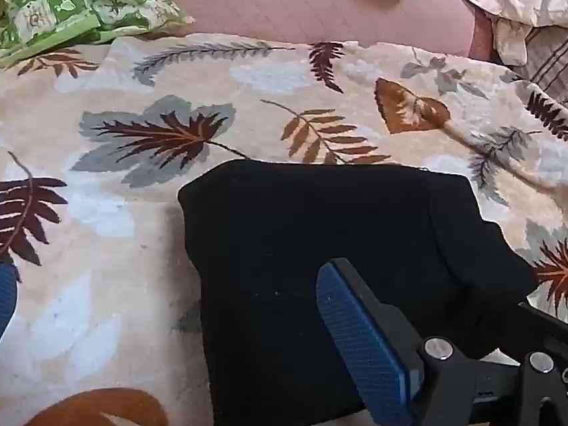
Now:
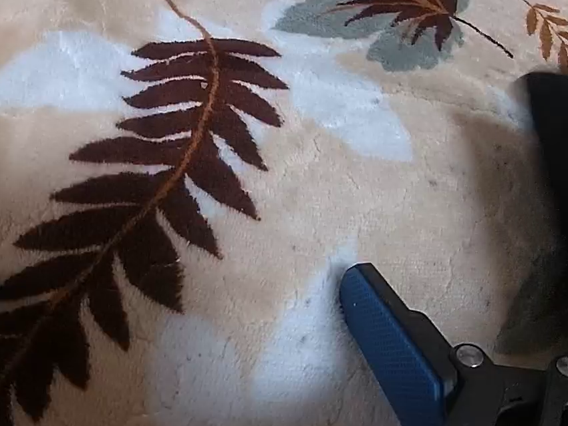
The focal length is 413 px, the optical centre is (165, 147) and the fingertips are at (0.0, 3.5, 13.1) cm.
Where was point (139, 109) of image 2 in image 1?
out of view
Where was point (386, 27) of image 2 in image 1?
[146, 159]
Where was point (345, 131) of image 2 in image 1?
[95, 224]
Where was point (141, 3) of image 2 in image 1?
out of view
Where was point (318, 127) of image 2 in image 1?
[79, 222]
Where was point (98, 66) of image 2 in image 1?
out of view
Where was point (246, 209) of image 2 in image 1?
[35, 261]
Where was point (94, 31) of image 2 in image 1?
out of view
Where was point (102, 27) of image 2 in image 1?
out of view
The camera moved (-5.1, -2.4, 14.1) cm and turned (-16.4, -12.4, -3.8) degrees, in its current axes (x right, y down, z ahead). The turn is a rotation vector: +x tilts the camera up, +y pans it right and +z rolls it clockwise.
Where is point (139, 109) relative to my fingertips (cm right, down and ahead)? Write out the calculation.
Same point in image 1: out of view, so can't triangulate
Depth ≈ 14.0 cm
Right of the camera = (x − centre x) × depth ÷ focal length = (139 − 165) × 14.0 ÷ 413 = -0.9 cm
Down from the camera = (y − centre y) × depth ÷ focal length = (109 − 147) × 14.0 ÷ 413 = -1.3 cm
From the fingertips = (right, down, depth) − fingertips = (-0.9, -1.3, 14.0) − (0.0, 3.5, 13.1) = (-0.9, -4.8, 0.9) cm
Between the fingers? no
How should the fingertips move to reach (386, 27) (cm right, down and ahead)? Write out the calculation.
Same point in image 1: (146, 159)
Lens distortion: too large to triangulate
Depth ≈ 17.7 cm
Right of the camera ≈ 11.0 cm
Down from the camera ≈ -5.9 cm
From the fingertips = (right, down, depth) − fingertips = (11.0, -5.9, 17.7) − (0.0, 3.5, 13.1) = (11.0, -9.4, 4.6) cm
Between the fingers? no
